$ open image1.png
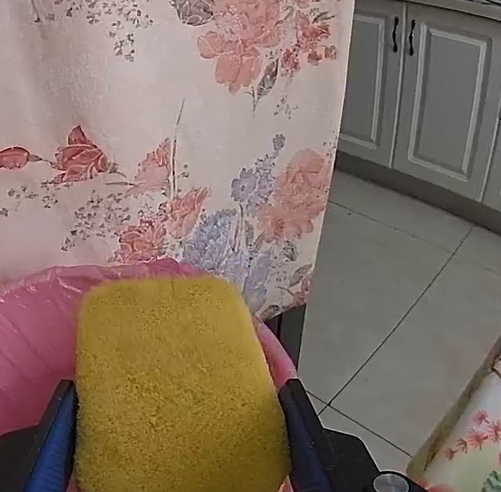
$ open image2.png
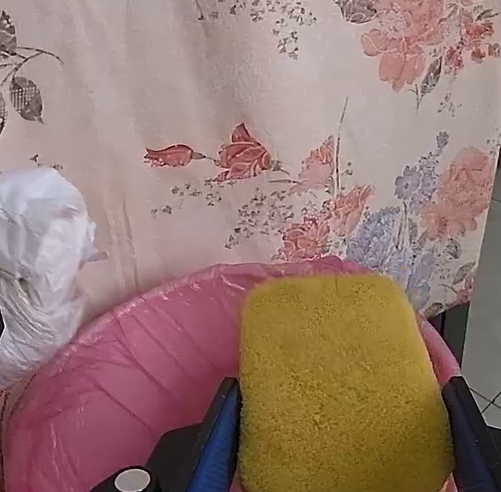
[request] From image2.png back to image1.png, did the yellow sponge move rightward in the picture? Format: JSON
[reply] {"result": "no"}
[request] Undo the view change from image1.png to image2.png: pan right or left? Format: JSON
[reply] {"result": "right"}
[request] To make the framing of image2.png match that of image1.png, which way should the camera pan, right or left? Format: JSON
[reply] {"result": "right"}
